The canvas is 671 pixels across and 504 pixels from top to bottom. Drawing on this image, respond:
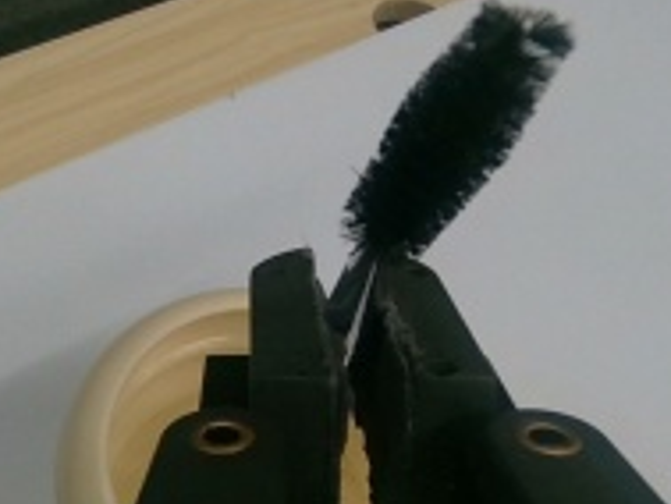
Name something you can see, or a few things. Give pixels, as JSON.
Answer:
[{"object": "cream pot", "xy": [129, 409]}]

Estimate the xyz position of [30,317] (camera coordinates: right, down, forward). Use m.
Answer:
(-0.124, 0.027, 0.302)

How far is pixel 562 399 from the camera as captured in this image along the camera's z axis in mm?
336

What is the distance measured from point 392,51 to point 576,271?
0.159 metres

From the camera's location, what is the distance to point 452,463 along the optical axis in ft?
0.263

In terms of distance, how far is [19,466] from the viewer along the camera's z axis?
0.269 metres

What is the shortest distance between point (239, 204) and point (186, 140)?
4.4 centimetres

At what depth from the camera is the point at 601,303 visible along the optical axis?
1.214 feet

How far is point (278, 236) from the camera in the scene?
0.352m

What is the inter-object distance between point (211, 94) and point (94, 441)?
270 millimetres

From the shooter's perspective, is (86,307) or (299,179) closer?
(86,307)

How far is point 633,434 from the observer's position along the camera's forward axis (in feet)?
1.096

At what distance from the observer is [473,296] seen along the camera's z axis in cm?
35.7

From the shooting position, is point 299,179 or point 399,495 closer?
point 399,495

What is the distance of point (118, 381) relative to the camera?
0.195 m

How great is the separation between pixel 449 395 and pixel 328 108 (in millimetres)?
335

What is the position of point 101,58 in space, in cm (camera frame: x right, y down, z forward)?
(-13.0, -10.7, 41.9)

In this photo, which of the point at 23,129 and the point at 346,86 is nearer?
the point at 23,129
